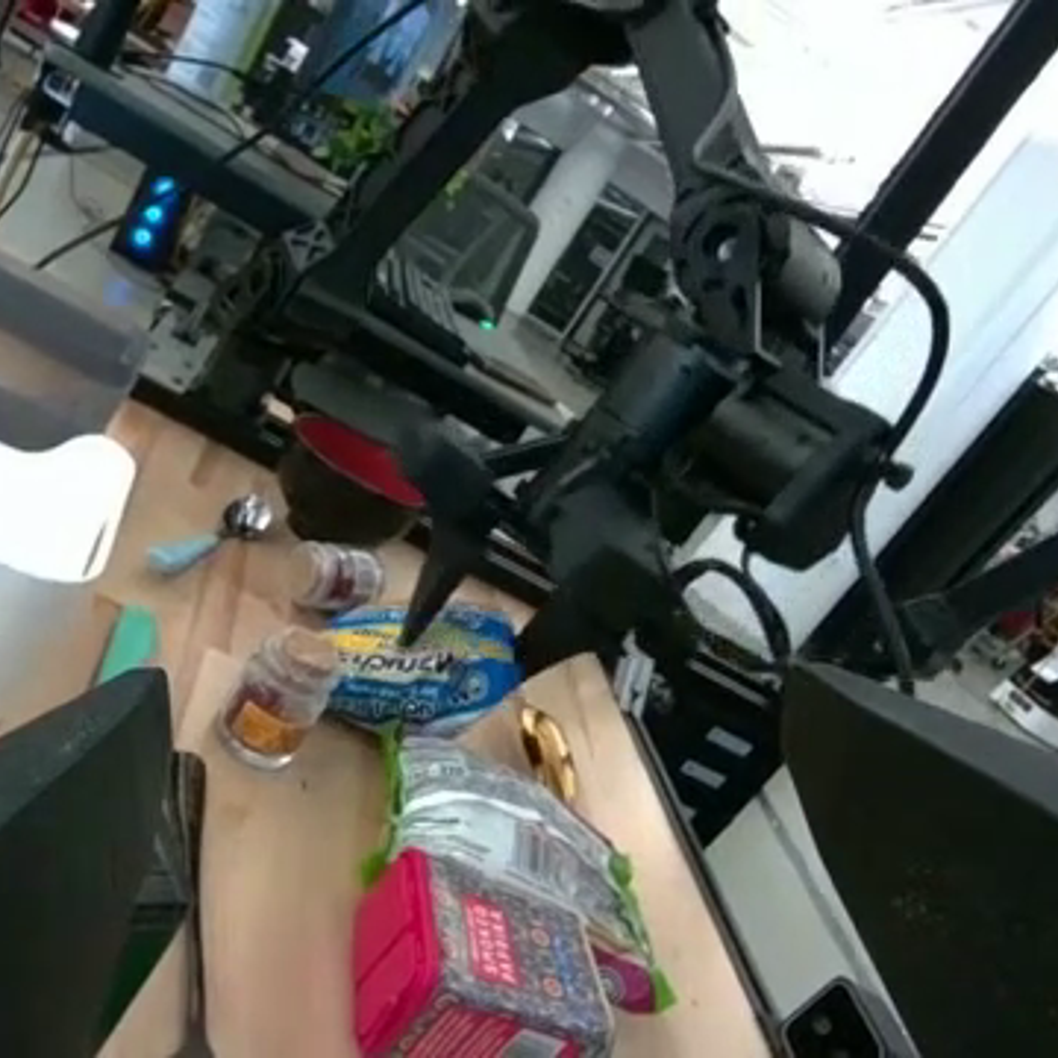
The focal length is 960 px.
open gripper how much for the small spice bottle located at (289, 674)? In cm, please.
3.8 centimeters wide.

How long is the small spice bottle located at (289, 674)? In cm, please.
Best guess, 6.5 centimeters.

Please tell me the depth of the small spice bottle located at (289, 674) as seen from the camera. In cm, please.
The depth is 41.9 centimeters.

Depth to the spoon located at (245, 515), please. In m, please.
Depth: 0.628 meters.

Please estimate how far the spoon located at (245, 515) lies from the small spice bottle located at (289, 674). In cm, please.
They're about 22.7 centimeters apart.

